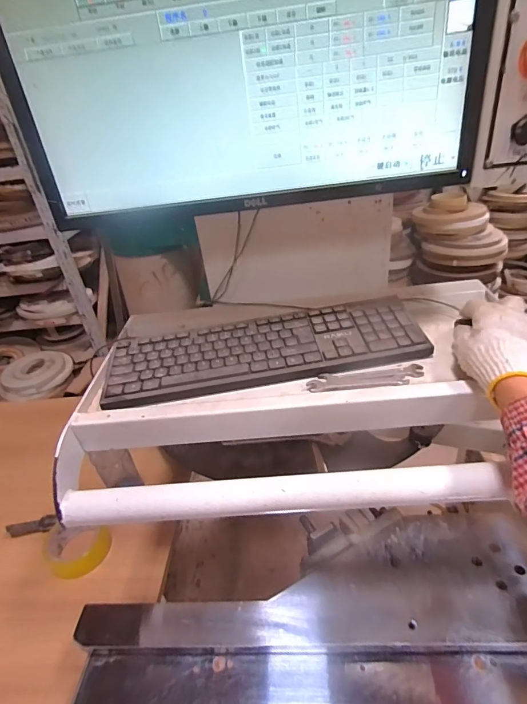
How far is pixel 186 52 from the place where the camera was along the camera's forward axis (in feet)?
1.34

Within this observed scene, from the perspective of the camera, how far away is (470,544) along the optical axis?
1.722ft

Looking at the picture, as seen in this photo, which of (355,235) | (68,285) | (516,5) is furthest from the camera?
(68,285)

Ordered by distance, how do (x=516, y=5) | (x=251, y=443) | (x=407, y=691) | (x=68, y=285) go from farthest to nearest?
(x=68, y=285)
(x=251, y=443)
(x=407, y=691)
(x=516, y=5)

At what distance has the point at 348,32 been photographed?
39.6 cm

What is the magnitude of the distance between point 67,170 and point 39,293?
177.4 cm

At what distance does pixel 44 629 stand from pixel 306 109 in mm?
782

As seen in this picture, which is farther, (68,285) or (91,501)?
(68,285)

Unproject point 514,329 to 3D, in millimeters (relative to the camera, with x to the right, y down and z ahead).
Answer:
(269, -24, 419)

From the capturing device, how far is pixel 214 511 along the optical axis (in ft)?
1.39

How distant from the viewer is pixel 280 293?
0.66 metres

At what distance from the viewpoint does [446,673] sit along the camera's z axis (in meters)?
0.43

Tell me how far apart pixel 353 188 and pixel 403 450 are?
44.5 centimetres

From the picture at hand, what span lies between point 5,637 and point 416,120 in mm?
894

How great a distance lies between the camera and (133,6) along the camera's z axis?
0.39 m

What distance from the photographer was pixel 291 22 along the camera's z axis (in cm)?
39.2

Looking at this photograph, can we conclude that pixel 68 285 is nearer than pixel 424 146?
No

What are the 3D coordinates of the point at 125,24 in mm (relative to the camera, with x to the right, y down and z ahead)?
(-139, -330, 393)

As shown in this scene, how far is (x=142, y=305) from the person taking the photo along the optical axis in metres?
2.09

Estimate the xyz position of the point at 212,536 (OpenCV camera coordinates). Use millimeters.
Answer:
(-200, 722, 1528)

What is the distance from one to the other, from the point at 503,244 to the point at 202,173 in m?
1.68

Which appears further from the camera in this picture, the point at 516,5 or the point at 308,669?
the point at 308,669

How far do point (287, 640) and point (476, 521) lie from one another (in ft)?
0.99
